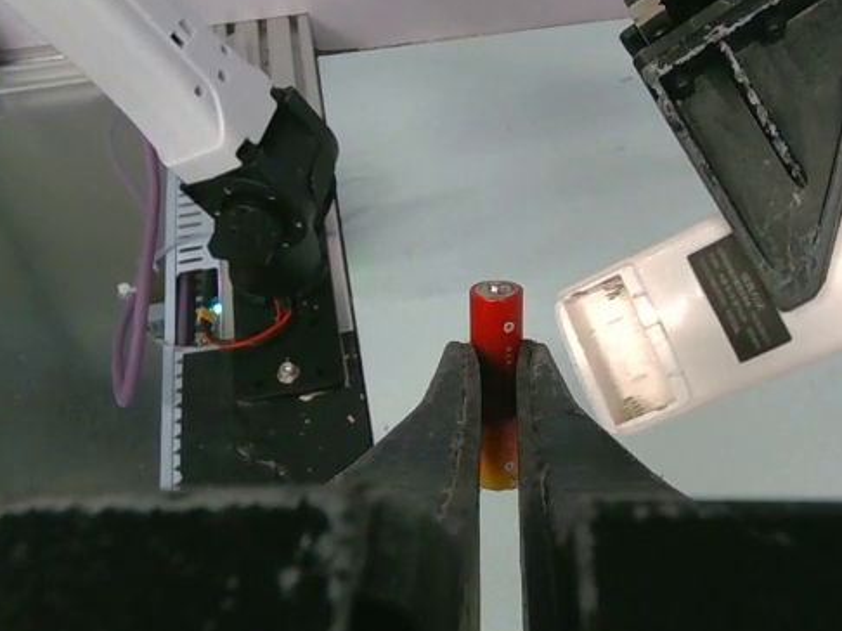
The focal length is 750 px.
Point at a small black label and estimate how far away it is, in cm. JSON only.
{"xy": [751, 321], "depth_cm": 22.5}
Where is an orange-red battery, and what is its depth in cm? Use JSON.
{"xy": [496, 295], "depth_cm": 13.6}
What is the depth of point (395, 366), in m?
0.51
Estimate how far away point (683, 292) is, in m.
0.23
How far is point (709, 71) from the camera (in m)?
0.22
